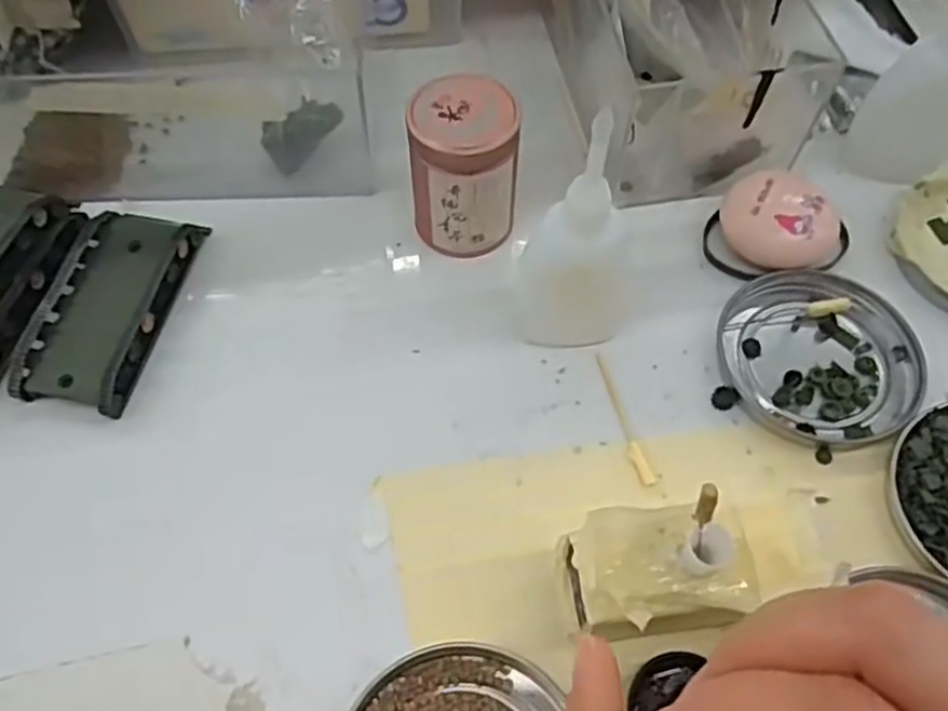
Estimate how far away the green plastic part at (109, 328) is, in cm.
32.8
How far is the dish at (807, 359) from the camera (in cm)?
32.2
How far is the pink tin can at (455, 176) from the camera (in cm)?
33.5
